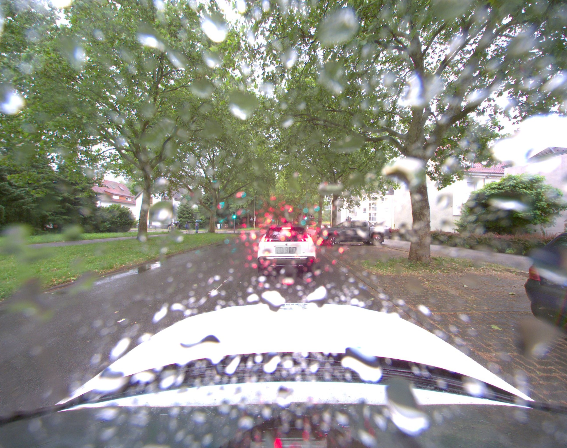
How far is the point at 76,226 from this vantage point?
24.8 m

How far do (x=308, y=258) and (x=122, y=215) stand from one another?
33.0 meters

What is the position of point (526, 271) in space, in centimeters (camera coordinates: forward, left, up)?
(329, -371, -75)

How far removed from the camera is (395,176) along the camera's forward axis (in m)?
14.0

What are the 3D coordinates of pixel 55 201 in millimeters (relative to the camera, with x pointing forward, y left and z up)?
(22576, 24729, 2233)

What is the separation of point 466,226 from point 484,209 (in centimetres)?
503

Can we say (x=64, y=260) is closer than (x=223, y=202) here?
Yes

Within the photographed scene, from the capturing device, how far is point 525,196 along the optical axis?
467 inches

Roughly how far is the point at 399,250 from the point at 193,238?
15.8 metres

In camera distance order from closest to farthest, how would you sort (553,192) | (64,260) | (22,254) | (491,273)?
(491,273) < (64,260) < (22,254) < (553,192)

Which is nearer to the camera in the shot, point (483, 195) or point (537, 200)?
point (537, 200)

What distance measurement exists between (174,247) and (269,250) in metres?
8.43

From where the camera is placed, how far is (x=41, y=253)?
847cm

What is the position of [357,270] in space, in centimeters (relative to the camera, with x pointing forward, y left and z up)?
(683, -224, -151)

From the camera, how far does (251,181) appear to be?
31961 mm

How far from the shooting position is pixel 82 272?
238 inches

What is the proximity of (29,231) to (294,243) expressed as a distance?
2850 centimetres

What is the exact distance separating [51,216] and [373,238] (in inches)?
1215

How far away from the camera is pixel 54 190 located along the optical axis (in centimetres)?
2318

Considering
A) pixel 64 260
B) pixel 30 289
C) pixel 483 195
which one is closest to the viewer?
pixel 30 289

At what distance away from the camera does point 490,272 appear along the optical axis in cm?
615

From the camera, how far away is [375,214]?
5471 cm

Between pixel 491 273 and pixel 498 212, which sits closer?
pixel 491 273
